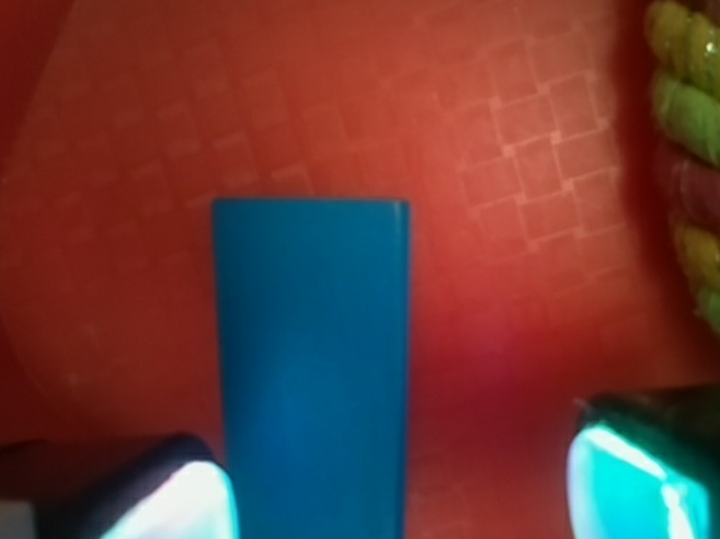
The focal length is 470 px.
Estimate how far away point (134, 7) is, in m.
0.08
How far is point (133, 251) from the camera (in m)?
0.08
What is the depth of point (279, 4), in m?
0.08
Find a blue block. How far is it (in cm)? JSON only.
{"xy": [313, 377], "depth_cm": 7.4}
